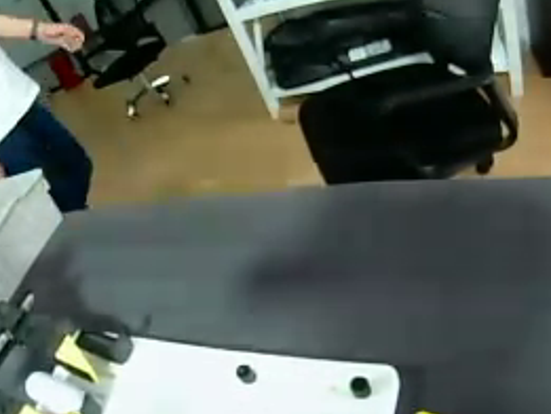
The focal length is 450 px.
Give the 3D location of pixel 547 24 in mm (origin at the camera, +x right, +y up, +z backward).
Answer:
(1204, 858, -1613)

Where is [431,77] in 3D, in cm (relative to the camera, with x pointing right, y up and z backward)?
(44.9, 38.6, -120.8)

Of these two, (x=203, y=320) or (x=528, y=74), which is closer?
(x=203, y=320)

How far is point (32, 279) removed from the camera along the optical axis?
50.6 cm

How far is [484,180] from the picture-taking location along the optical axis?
359 millimetres

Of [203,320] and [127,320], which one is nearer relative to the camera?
[203,320]

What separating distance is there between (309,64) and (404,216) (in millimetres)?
1767

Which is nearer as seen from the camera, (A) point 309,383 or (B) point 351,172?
(A) point 309,383

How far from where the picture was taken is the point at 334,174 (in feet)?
3.360

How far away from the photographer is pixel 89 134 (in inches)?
124.19

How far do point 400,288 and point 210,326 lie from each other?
0.499 feet

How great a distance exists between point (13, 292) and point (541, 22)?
83.59 inches

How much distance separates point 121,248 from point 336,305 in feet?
0.882

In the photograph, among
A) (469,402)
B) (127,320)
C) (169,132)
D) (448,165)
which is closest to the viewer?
(469,402)

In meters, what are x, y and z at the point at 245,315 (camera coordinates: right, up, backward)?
(-0.023, -0.085, -0.343)

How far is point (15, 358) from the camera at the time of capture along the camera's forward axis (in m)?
0.407

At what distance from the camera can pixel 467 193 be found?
35.6cm

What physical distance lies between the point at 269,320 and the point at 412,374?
11.9 centimetres

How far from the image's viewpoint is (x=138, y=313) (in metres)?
0.389

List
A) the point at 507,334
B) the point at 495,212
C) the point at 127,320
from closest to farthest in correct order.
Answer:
1. the point at 507,334
2. the point at 495,212
3. the point at 127,320

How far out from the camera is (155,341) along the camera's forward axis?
34.7cm

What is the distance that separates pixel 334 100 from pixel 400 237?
1009mm

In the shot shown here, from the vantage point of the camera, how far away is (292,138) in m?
2.029
